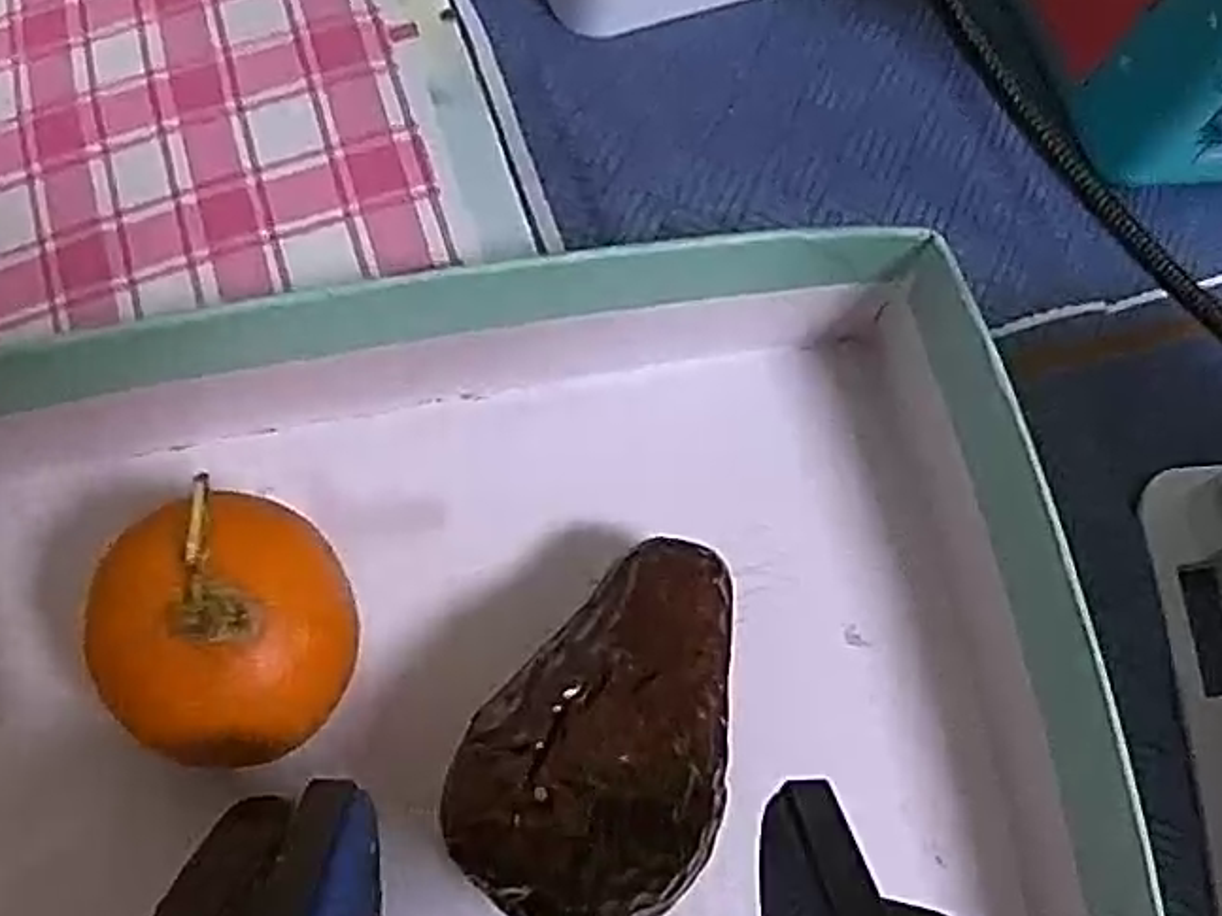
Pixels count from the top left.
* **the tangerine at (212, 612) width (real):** 3.4 centimetres
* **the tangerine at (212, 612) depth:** 13.0 centimetres
